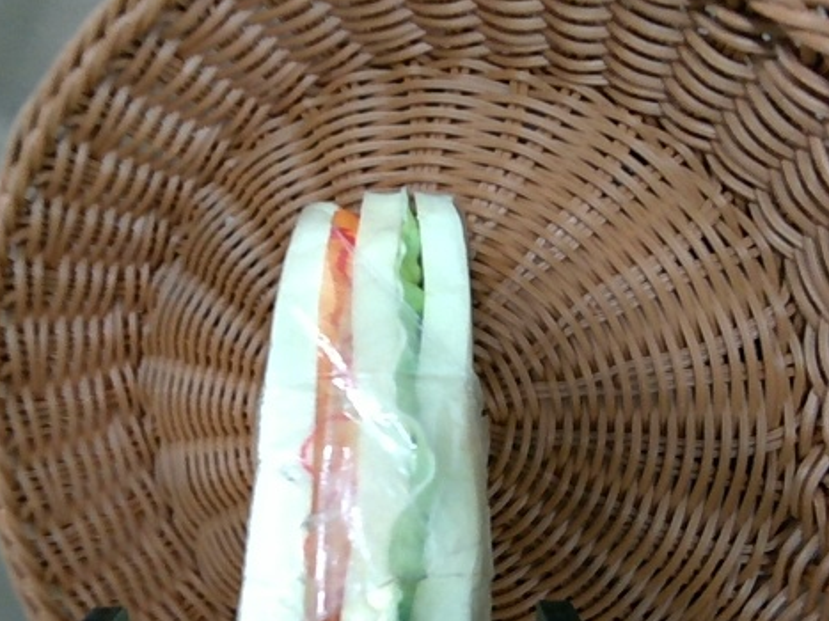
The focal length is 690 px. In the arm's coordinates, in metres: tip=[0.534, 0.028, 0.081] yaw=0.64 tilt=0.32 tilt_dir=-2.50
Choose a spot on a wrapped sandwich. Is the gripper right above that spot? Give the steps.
Wrapped sandwich: at (366, 511)
Going straight down, the gripper lands at: (328, 581)
Gap right in the image: about 0.014 m
Gap up in the image: about 0.024 m
Image right, in the arm's axes = (cos(yaw), sin(yaw)) = (cos(0.64), sin(0.64)) = (0.802, 0.597)
Image up, in the arm's axes = (-sin(yaw), cos(yaw)) = (-0.597, 0.802)
Move = gap right * image right + gap up * image up = 0.014 * (0.802, 0.597) + 0.024 * (-0.597, 0.802) = (-0.003, 0.028) m
New position = tip + move = (0.534, 0.028) + (-0.003, 0.028) = (0.531, 0.056) m
Distance to move = sqrt((-0.003)^2 + 0.028^2) = 0.028 m
Lined up (within 0.02 m)? 0.028 >= 0.02, so no
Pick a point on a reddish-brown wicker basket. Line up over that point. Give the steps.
Reddish-brown wicker basket: at (659, 281)
Going straight down, the gripper lands at: (328, 581)
Gap right in the image: about 0.074 m
Gap up in the image: about 0.068 m
Image right, in the arm's axes = (cos(yaw), sin(yaw)) = (cos(0.64), sin(0.64)) = (0.802, 0.597)
Image up, in the arm's axes = (-sin(yaw), cos(yaw)) = (-0.597, 0.802)
Move = gap right * image right + gap up * image up = 0.074 * (0.802, 0.597) + 0.068 * (-0.597, 0.802) = (0.019, 0.099) m
New position = tip + move = (0.534, 0.028) + (0.019, 0.099) = (0.553, 0.127) m
Distance to move = sqrt(0.019^2 + 0.099^2) = 0.101 m
Lined up before moving (within 0.02 m)? 0.101 >= 0.02, so no
